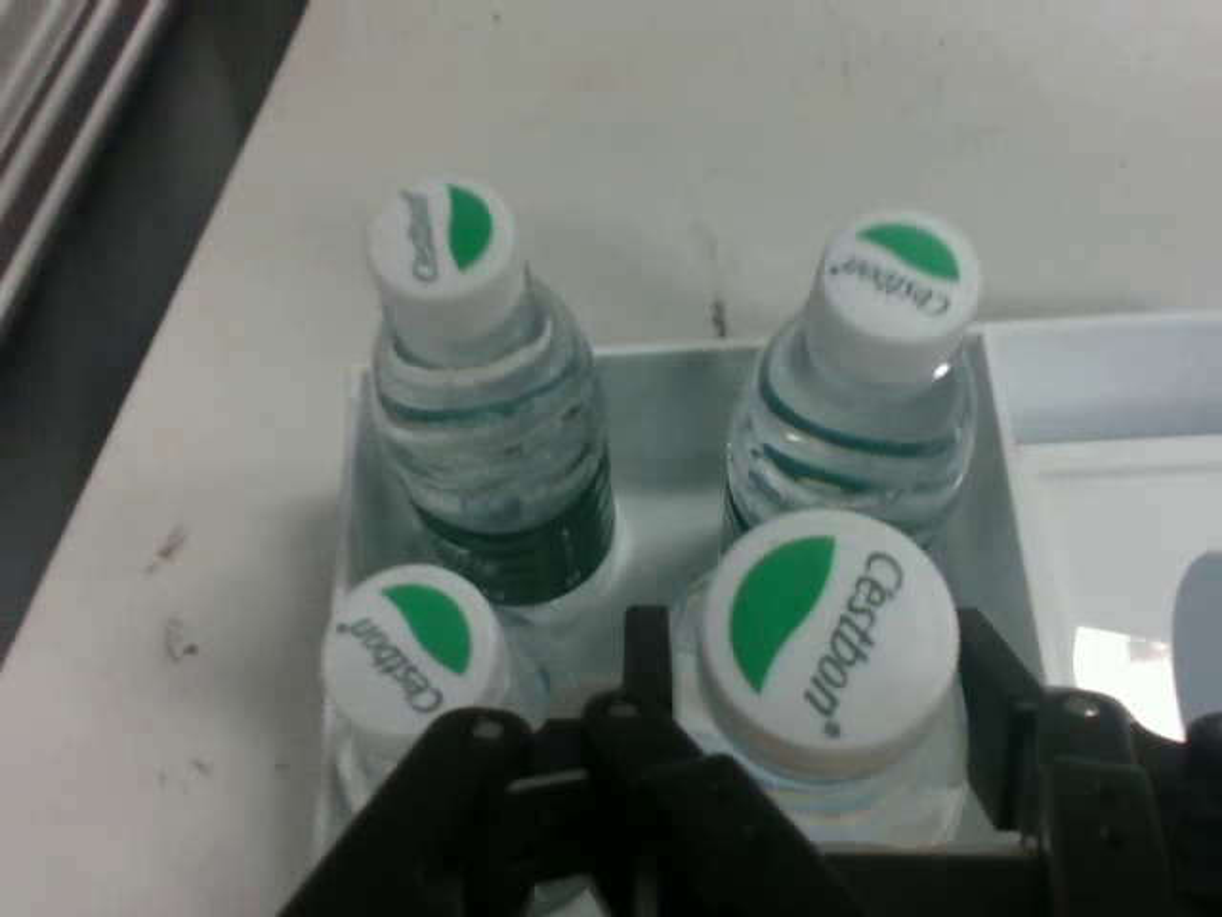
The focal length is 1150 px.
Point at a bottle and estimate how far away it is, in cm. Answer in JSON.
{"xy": [854, 415], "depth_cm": 25.1}
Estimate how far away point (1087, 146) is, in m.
0.462
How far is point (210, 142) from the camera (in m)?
0.607
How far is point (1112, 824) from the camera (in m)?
0.106
